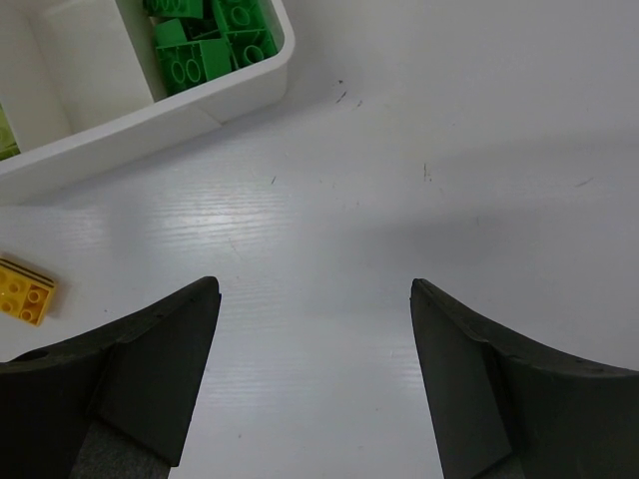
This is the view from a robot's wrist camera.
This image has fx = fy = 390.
how far to the white tray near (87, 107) from the fingertips
Round it. Tell me briefly.
Answer: The white tray is 25 cm away.
